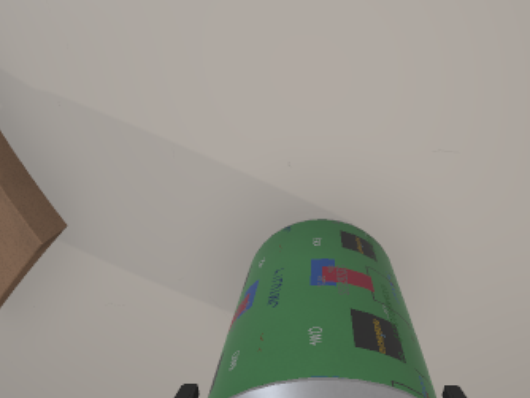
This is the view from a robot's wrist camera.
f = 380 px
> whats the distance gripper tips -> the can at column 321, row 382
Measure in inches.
1.5 inches
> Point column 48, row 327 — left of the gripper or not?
yes
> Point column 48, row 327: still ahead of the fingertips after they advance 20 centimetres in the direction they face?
no
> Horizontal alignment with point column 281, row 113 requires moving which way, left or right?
left
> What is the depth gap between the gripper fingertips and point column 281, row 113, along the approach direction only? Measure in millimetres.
79 millimetres
